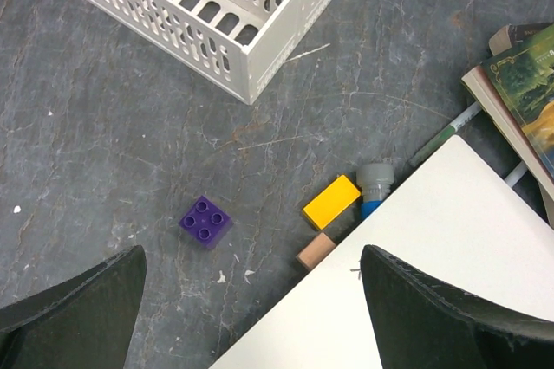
Question: If the small purple brick at x=206, y=221 and the yellow brick at x=342, y=192 were both pushed leftward across the camera's view, which of the small purple brick at x=206, y=221 or the yellow brick at x=342, y=192 would be in the lead? Return JSON.
Answer: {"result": "the small purple brick"}

Question: For a person facing the camera, which one is on their left, the small purple brick at x=206, y=221 or the yellow brick at x=342, y=192? Return JSON.
Answer: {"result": "the yellow brick"}

